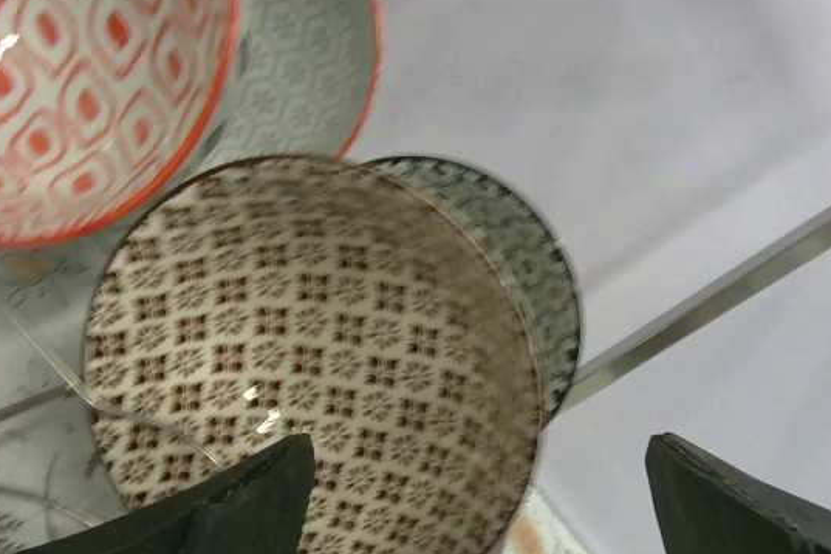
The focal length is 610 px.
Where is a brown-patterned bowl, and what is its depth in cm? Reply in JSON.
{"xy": [294, 294], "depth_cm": 18.0}
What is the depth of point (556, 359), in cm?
21.5
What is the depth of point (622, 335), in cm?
42.0
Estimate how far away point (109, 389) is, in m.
0.155
